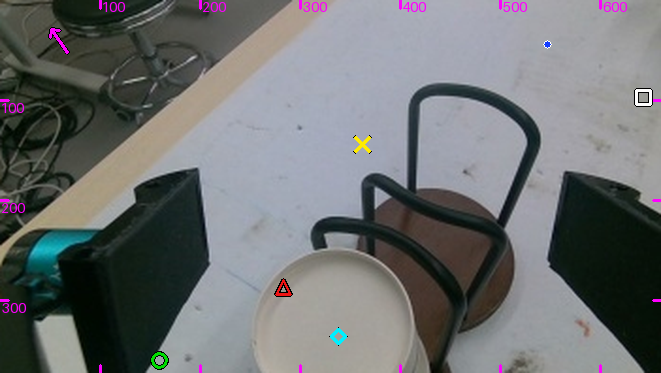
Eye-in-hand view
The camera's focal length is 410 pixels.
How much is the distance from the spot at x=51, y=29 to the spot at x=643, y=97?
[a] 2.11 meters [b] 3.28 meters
[a] 2.11 meters
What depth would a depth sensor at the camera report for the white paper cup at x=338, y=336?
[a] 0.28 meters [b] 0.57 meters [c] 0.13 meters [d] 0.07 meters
[c] 0.13 meters
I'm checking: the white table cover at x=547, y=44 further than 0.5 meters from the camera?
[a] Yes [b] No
[b] No
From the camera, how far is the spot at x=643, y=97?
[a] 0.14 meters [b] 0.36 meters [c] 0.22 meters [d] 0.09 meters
[b] 0.36 meters
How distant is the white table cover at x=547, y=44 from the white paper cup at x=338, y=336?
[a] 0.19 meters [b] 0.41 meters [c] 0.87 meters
[b] 0.41 meters
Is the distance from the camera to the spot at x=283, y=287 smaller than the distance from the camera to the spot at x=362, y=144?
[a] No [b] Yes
[b] Yes
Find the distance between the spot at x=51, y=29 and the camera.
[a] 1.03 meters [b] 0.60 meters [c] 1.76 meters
[c] 1.76 meters
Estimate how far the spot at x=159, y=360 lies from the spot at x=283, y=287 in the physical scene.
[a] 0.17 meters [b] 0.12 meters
[a] 0.17 meters
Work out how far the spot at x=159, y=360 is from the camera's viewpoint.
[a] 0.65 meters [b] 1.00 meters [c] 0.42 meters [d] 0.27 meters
[d] 0.27 meters
